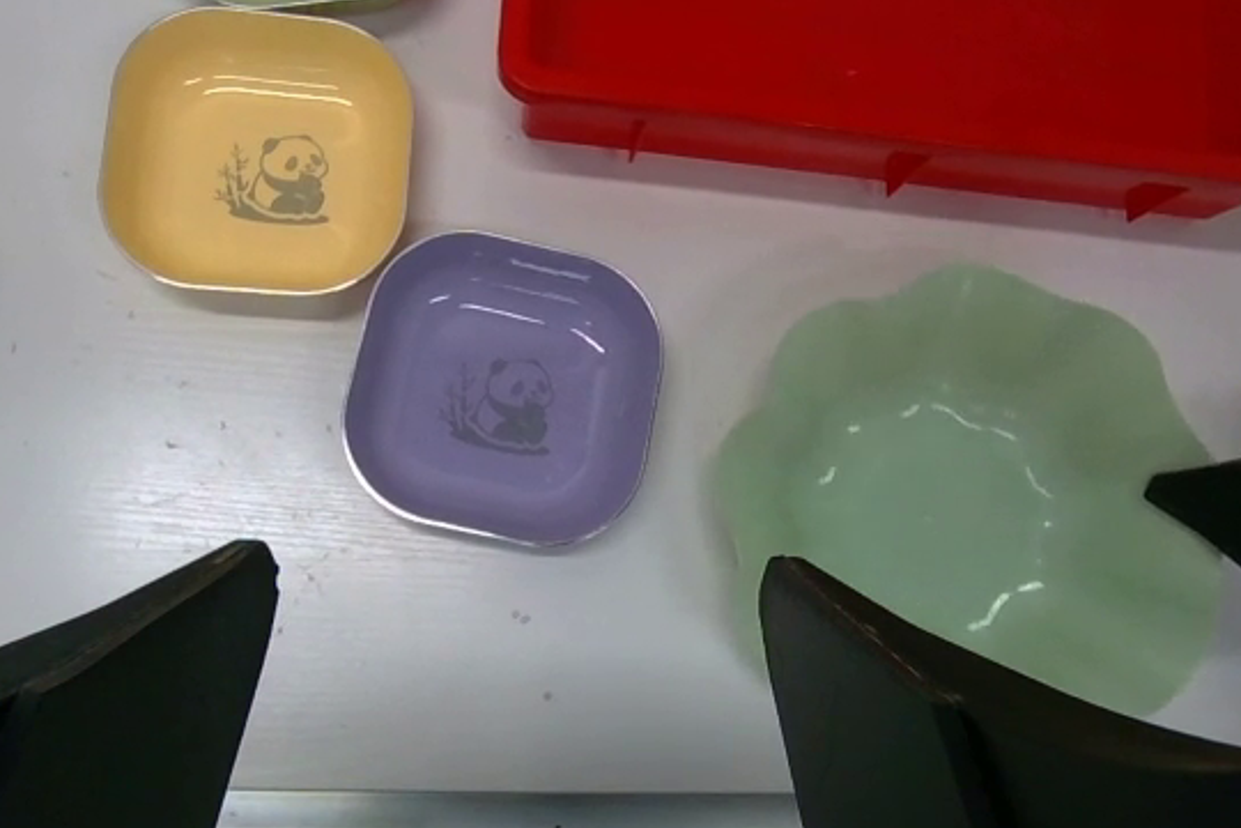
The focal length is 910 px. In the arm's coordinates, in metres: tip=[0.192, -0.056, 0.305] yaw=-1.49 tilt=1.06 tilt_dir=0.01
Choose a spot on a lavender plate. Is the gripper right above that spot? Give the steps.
Lavender plate: pixel (499, 405)
Where the gripper would land: (461, 601)
Gap right in the image ≈ 0.017 m
Gap up in the image ≈ 0.099 m
Image right, in the arm's axes = (cos(yaw), sin(yaw)) = (cos(-1.49), sin(-1.49)) = (0.081, -0.997)
Image up, in the arm's axes = (-sin(yaw), cos(yaw)) = (0.997, 0.081)
Move = gap right * image right + gap up * image up = 0.017 * (0.081, -0.997) + 0.099 * (0.997, 0.081) = (0.100, -0.009) m
Target = tip + move = (0.192, -0.056) + (0.100, -0.009) = (0.292, -0.065) m
Distance to move = sqrt(0.100^2 + (-0.009)^2) = 0.100 m
Lined up (within 0.02 m)? 0.100 >= 0.02, so no
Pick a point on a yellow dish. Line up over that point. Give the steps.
Yellow dish: pixel (256, 171)
Where the gripper would land: (461, 601)
Gap right in the image ≈ -0.110 m
Gap up in the image ≈ 0.217 m
Image right, in the arm's axes = (cos(yaw), sin(yaw)) = (cos(-1.49), sin(-1.49)) = (0.081, -0.997)
Image up, in the arm's axes = (-sin(yaw), cos(yaw)) = (0.997, 0.081)
Move = gap right * image right + gap up * image up = -0.110 * (0.081, -0.997) + 0.217 * (0.997, 0.081) = (0.207, 0.127) m
Target = tip + move = (0.192, -0.056) + (0.207, 0.127) = (0.399, 0.071) m
Distance to move = sqrt(0.207^2 + 0.127^2) = 0.243 m
Lined up before the move (within 0.02 m)? 0.243 >= 0.02, so no
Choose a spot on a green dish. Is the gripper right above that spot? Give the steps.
Green dish: pixel (954, 440)
Where the gripper would land: (461, 601)
Gap right in the image ≈ 0.263 m
Gap up in the image ≈ 0.088 m
Image right, in the arm's axes = (cos(yaw), sin(yaw)) = (cos(-1.49), sin(-1.49)) = (0.081, -0.997)
Image up, in the arm's axes = (-sin(yaw), cos(yaw)) = (0.997, 0.081)
Move = gap right * image right + gap up * image up = 0.263 * (0.081, -0.997) + 0.088 * (0.997, 0.081) = (0.109, -0.255) m
Target = tip + move = (0.192, -0.056) + (0.109, -0.255) = (0.301, -0.311) m
Distance to move = sqrt(0.109^2 + (-0.255)^2) = 0.277 m
Lined up (within 0.02 m)? 0.277 >= 0.02, so no
